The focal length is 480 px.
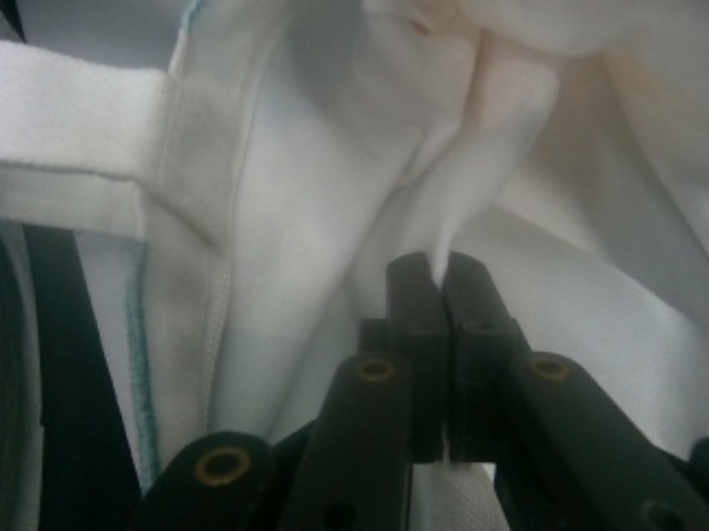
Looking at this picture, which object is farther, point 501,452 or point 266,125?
point 266,125

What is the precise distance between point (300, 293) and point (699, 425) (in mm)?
117

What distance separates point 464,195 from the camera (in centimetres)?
13.2

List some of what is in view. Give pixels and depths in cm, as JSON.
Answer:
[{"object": "white strap", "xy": [43, 133], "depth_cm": 11.1}]

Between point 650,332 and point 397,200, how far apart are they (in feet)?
0.284

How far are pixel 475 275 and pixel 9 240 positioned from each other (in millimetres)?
290

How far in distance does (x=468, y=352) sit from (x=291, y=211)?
7.9 cm

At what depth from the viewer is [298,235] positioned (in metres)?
0.136

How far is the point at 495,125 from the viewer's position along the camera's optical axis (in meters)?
0.140

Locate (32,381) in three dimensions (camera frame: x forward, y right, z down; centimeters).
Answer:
(24.8, -15.8, 5.7)

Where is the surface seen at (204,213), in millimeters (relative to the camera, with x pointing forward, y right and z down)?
(130, -39, -14)

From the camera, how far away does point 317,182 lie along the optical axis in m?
0.142

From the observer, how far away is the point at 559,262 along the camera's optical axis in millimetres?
154

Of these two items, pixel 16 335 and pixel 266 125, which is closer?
pixel 266 125

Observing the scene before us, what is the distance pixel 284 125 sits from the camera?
14.6 centimetres

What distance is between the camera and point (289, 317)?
0.416 ft

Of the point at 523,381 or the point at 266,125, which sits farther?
the point at 266,125

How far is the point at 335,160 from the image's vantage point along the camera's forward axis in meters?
0.143
